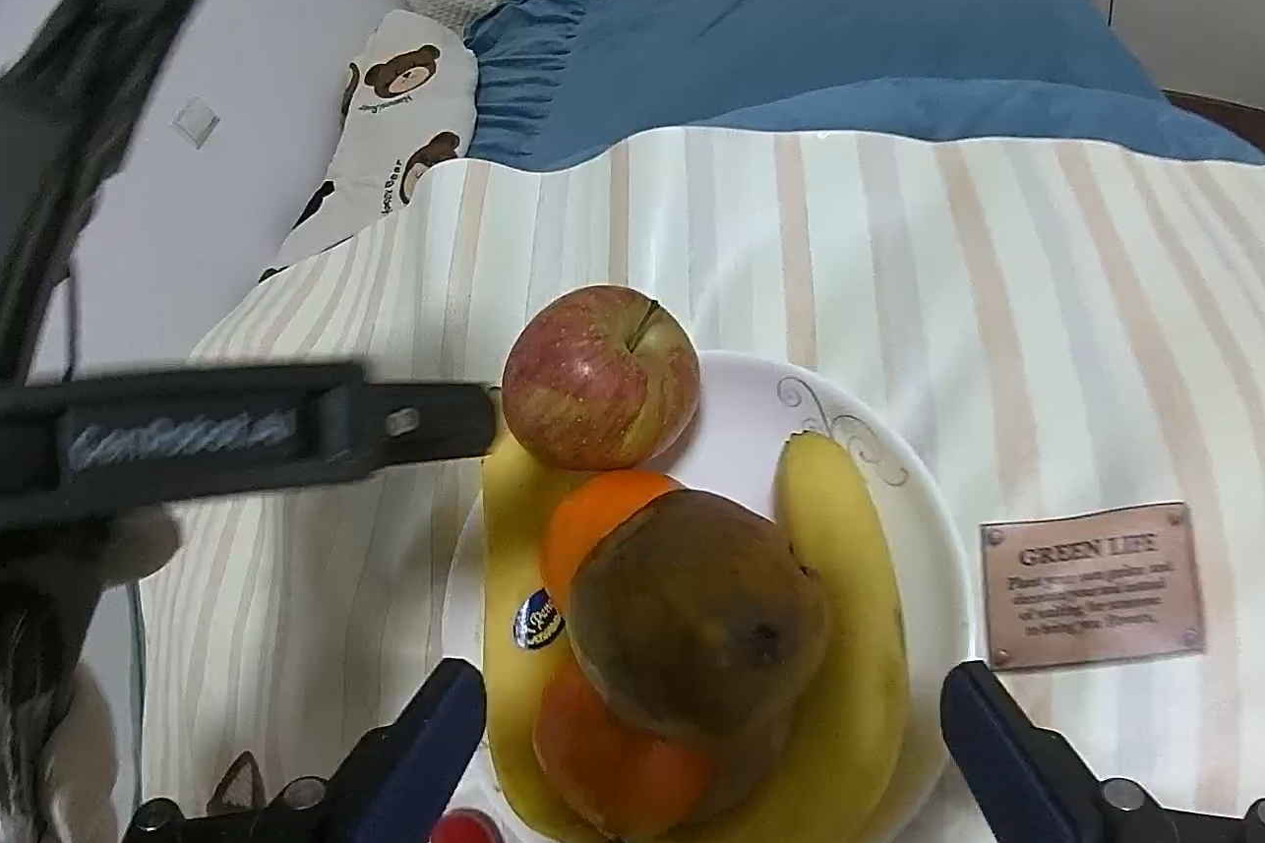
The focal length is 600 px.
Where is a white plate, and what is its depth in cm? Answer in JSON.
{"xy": [922, 480], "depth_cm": 17.8}
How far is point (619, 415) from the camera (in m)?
0.18
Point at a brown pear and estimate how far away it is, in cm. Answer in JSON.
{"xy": [695, 607], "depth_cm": 12.0}
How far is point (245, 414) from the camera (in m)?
0.07
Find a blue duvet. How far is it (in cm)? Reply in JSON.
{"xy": [813, 47], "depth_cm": 73.2}
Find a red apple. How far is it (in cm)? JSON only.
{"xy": [602, 391], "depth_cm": 17.4}
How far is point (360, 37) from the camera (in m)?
0.87
